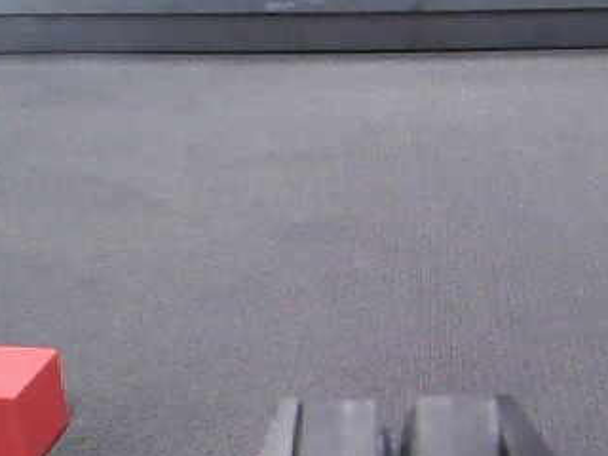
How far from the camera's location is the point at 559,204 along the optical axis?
57.5cm

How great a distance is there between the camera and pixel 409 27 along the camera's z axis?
0.96 meters

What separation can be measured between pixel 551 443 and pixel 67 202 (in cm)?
37.8

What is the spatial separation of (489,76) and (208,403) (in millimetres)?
544

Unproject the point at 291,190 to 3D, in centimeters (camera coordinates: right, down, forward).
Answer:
(-0.8, -2.5, 62.2)

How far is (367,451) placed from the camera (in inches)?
3.96

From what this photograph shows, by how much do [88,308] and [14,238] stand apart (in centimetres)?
11.3

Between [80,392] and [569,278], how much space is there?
0.25 metres

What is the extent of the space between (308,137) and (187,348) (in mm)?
311

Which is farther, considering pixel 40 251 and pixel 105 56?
pixel 105 56

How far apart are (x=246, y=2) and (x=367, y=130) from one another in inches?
11.85

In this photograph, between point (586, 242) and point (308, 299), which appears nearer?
point (308, 299)

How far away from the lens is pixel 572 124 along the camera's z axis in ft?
2.35

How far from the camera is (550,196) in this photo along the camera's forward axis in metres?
0.58

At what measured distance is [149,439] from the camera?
0.38m

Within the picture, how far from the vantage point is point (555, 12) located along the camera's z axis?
3.054 feet

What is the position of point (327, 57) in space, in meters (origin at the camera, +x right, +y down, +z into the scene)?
(0.024, -0.174, 0.954)

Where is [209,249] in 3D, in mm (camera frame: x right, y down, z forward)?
(-54, 12, 545)

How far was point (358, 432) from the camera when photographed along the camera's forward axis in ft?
0.34

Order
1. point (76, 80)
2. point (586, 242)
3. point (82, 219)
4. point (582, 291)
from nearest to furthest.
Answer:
point (582, 291)
point (586, 242)
point (82, 219)
point (76, 80)

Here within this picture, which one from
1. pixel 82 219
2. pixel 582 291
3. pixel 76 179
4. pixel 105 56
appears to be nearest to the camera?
pixel 582 291

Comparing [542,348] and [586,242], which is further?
[586,242]

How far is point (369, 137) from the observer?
2.347 ft
